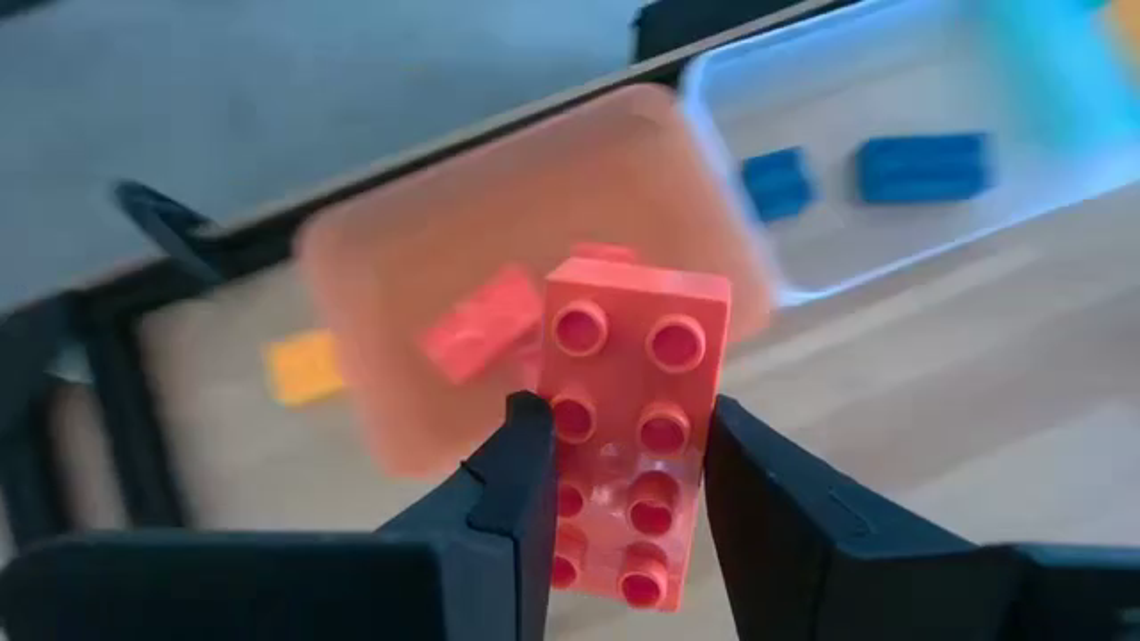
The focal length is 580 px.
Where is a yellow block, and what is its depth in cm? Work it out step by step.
Position in the image: (307, 380)
Endpoints: (295, 337), (311, 401)
Apparent size = √((311 − 295)² + (401 − 337)²) = 66 px
True size ≈ 3.4 cm
Distance from the camera = focal length × true size ÷ apparent size = 580 × 3.4 ÷ 66 = 29.9 cm
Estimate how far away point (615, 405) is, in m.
0.101
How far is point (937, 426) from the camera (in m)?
0.304
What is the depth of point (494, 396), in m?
0.302
